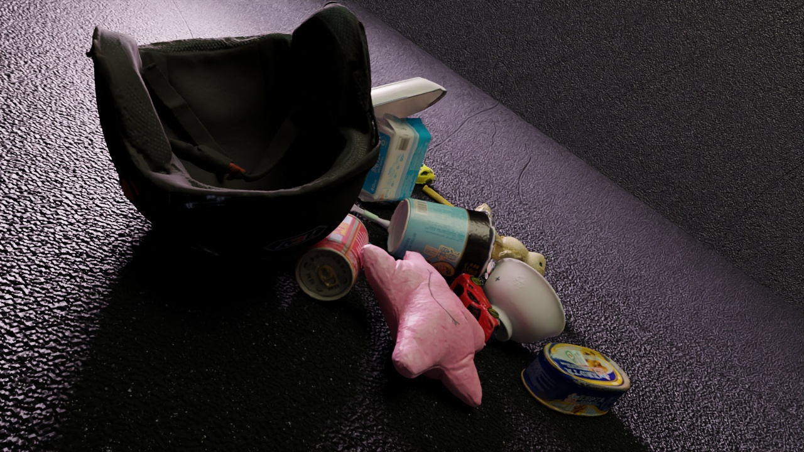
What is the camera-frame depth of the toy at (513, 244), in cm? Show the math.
Opposite edges: (475, 209), (544, 272)
Actual size across the view ≈ 15.1 cm
Size in the image = √((544 − 475)² + (272 − 209)²) = 93 px
Focal length ≈ 580 px
Depth = focal length × actual size ÷ size in the image = 580 × 15.1 ÷ 93 = 94.2 cm
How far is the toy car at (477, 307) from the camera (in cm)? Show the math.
Opposite edges: (456, 277), (493, 333)
Actual size across the view ≈ 8.1 cm
Size in the image = √((493 − 456)² + (333 − 277)²) = 67 px
Depth = focal length × actual size ÷ size in the image = 580 × 8.1 ÷ 67 = 70.1 cm
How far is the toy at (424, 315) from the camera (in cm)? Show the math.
Opposite edges: (366, 245), (478, 406)
Actual size across the view ≈ 20.5 cm
Size in the image = √((478 − 366)² + (406 − 245)²) = 196 px
Depth = focal length × actual size ÷ size in the image = 580 × 20.5 ÷ 196 = 60.7 cm
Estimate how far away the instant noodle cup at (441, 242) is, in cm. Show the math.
Opposite edges: (387, 230), (492, 250)
Actual size across the view ≈ 14.4 cm
Size in the image = √((492 − 387)² + (250 − 230)²) = 107 px
Depth = focal length × actual size ÷ size in the image = 580 × 14.4 ÷ 107 = 78.1 cm
